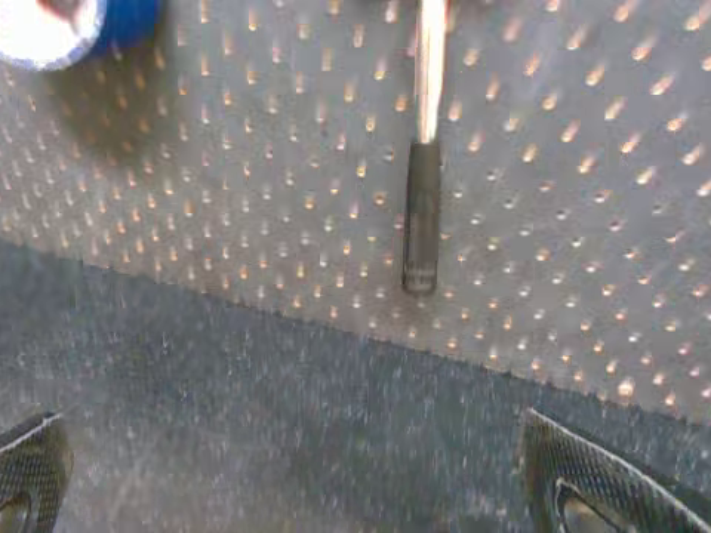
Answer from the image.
wrist-cam fingertip alignment to the tape roll near 59,22: left by 11.9 cm; up by 6.9 cm
gap fingertips the hammer handle near 421,193: 17.9 cm
TCP to the tape roll near 59,22 along tool axis: 19.1 cm
